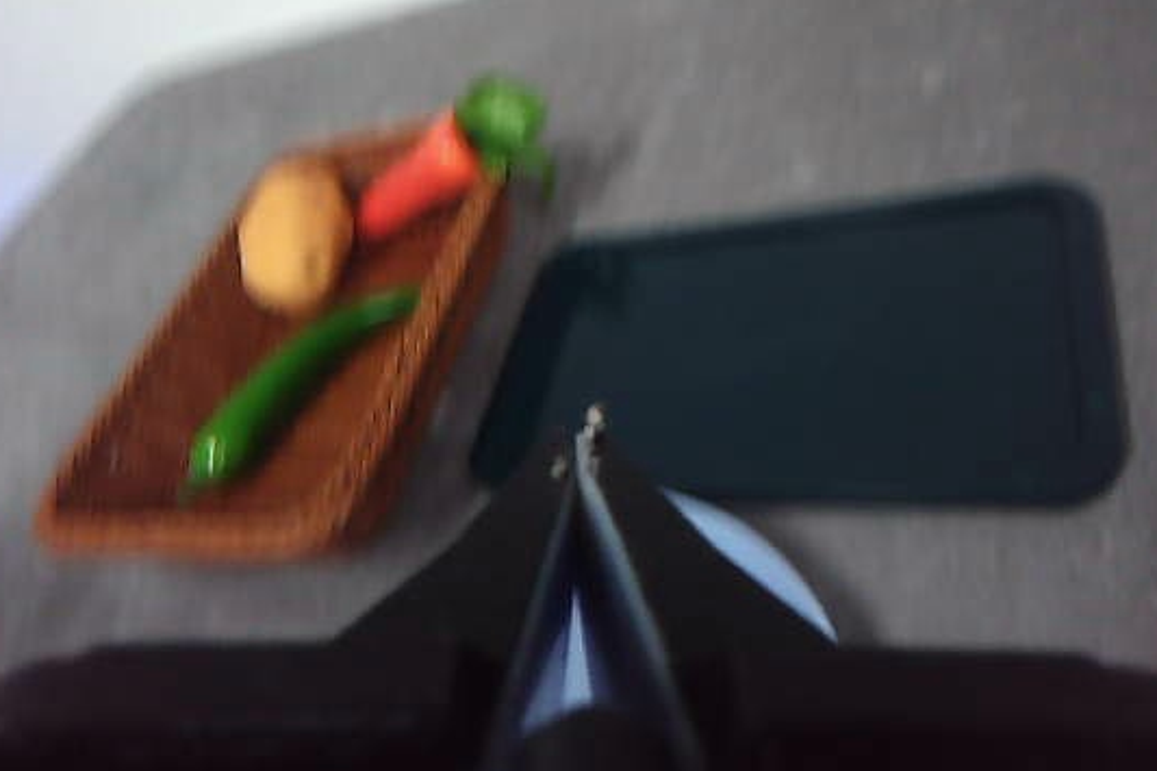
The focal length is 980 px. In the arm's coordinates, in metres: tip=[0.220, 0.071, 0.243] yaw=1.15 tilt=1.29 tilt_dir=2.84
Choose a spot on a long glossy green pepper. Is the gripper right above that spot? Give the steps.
Long glossy green pepper: at (229, 441)
Going straight down, the gripper lands: below the image
Error right in the image ≈ -0.259 m
Error up in the image ≈ 0.247 m
Image right, in the arm's axes = (cos(yaw), sin(yaw)) = (cos(1.15), sin(1.15)) = (0.408, 0.913)
Image up, in the arm's axes = (-sin(yaw), cos(yaw)) = (-0.913, 0.408)
Move = error right · image right + error up · image up = -0.259 · (0.408, 0.913) + 0.247 · (-0.913, 0.408) = (-0.331, -0.136) m
Goal = tip + move = (0.220, 0.071) + (-0.331, -0.136) = (-0.111, -0.065) m
Length of the move = √((-0.331)² + (-0.136)²) = 0.358 m
Lined up (within 0.02 m)? 0.358 ≥ 0.02, so no
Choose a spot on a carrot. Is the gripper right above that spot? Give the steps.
Carrot: at (437, 172)
Going straight down, the gripper lands: below the image
Error right in the image ≈ -0.144 m
Error up in the image ≈ 0.373 m
Image right, in the arm's axes = (cos(yaw), sin(yaw)) = (cos(1.15), sin(1.15)) = (0.408, 0.913)
Image up, in the arm's axes = (-sin(yaw), cos(yaw)) = (-0.913, 0.408)
Move = error right · image right + error up · image up = -0.144 · (0.408, 0.913) + 0.373 · (-0.913, 0.408) = (-0.399, 0.021) m
Goal = tip + move = (0.220, 0.071) + (-0.399, 0.021) = (-0.179, 0.092) m
Length of the move = √((-0.399)² + 0.021²) = 0.400 m
Lined up (within 0.02 m)? 0.400 ≥ 0.02, so no
